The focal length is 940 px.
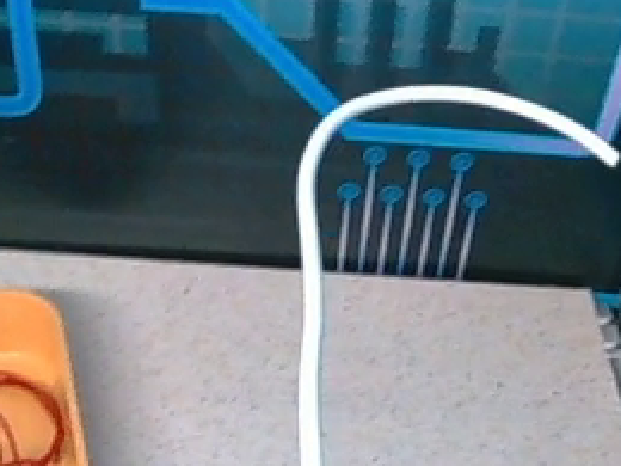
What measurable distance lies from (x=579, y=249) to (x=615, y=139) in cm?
12.0

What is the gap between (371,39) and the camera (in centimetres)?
72.0

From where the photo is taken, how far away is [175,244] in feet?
2.802

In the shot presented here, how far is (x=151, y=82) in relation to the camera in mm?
748

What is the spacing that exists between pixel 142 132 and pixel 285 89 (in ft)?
0.418

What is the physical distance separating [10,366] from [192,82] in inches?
10.53

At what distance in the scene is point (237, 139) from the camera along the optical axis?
781 millimetres

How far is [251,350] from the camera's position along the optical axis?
77.8 cm

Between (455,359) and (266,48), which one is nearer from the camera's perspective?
(266,48)

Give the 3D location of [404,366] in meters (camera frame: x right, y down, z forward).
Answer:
(0.077, 0.110, 0.775)

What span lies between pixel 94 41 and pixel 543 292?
1.479 feet

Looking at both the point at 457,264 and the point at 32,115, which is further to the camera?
the point at 457,264

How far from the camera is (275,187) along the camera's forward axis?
81.1 cm

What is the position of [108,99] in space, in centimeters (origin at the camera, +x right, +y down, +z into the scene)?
(-16.5, -10.9, 75.9)

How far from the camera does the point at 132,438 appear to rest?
70.3cm

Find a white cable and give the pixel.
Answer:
(309,321)

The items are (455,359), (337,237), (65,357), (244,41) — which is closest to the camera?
(65,357)

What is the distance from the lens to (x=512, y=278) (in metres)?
0.871
